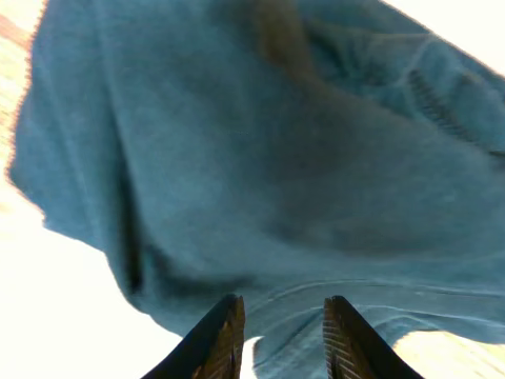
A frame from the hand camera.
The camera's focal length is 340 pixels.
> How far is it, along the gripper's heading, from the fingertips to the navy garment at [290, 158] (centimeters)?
8.4
